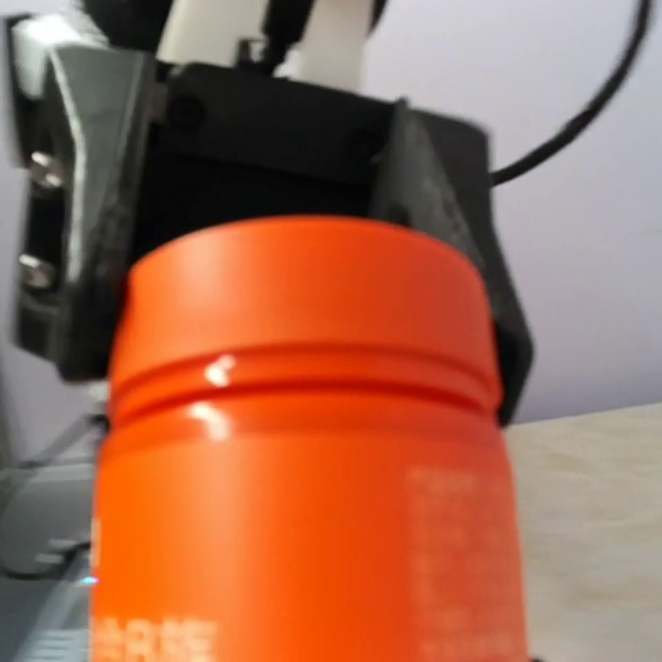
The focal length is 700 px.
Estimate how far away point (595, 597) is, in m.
0.445
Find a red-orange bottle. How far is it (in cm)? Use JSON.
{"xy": [306, 493], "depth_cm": 7.0}
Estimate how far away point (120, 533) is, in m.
0.078
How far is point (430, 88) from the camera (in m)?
0.670
